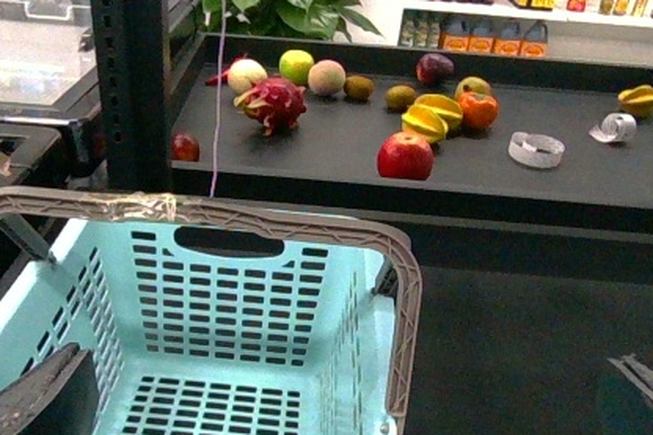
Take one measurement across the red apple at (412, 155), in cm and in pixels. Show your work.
Real span ≈ 9.4 cm
Edge pixels: (379, 153), (434, 157)
Span in pixels = √((434 − 379)² + (157 − 153)²) = 55 px
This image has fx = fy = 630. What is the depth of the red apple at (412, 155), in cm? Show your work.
Distance from the camera = focal length × real span / span in pixels = 630 × 9.4 / 55 = 107.7 cm
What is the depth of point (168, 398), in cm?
64.9
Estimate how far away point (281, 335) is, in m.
0.663
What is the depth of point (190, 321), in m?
0.659
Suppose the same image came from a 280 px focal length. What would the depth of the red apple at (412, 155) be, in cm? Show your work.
Distance from the camera = focal length × real span / span in pixels = 280 × 9.4 / 55 = 47.9 cm
